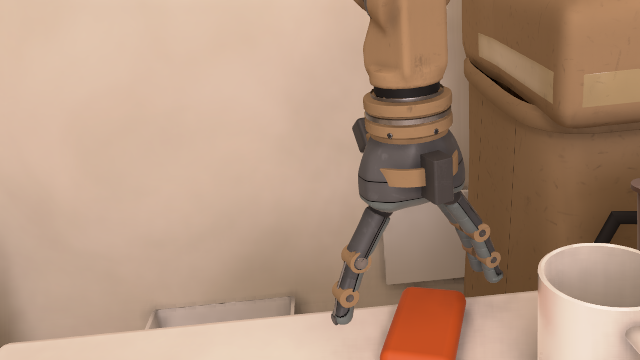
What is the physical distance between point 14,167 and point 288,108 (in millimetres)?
548

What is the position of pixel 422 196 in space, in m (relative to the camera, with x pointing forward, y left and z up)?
(0.408, -0.069, -0.011)

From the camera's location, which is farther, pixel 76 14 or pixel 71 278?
pixel 71 278

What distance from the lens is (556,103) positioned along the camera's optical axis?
0.608m

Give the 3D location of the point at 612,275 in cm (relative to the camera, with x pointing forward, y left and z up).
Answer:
(41.4, -20.1, -6.6)

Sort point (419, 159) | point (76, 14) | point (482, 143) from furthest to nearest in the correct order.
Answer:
point (76, 14), point (482, 143), point (419, 159)

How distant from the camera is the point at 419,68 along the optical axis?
0.380 m

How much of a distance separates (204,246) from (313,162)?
29.1 centimetres

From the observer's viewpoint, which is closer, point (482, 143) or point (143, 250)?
point (482, 143)

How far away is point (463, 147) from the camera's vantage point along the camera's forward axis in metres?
1.172

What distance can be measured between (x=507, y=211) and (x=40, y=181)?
2.927 ft

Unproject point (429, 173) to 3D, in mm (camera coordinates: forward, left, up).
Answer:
(391, -71, 4)

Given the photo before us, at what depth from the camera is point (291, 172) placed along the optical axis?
118.7cm

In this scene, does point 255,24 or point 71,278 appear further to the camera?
point 71,278

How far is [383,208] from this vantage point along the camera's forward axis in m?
0.414

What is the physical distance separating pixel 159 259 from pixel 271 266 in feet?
0.764

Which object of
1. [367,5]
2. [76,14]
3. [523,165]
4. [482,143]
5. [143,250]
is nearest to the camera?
[367,5]

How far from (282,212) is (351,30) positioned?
0.384 metres

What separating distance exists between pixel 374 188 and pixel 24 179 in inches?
38.98

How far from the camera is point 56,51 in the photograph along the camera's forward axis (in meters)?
1.092

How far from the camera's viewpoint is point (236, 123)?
3.765 ft

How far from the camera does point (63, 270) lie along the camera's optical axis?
1.262 meters

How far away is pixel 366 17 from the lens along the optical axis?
1078 mm
